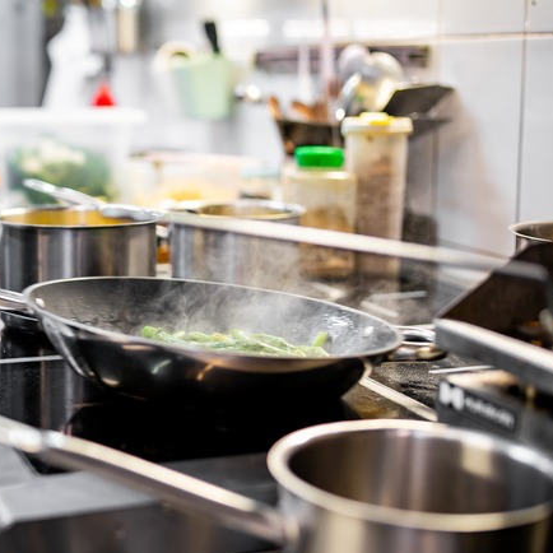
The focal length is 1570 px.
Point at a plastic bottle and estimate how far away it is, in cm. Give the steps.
Pixel: (379, 177)
Edges: (376, 112), (381, 273)
Span in the image = √((381 - 376)² + (273 - 112)²) = 161 px
True span ≈ 18.5 cm
Distance from the camera = focal length × true span / span in the image = 1570 × 18.5 / 161 = 180.4 cm
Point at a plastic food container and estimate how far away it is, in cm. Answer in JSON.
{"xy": [59, 149], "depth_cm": 237.9}
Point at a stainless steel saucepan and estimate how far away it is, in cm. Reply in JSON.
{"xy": [51, 242], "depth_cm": 156.0}
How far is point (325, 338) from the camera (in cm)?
133.4
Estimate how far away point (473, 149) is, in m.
1.806
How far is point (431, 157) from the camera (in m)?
1.886
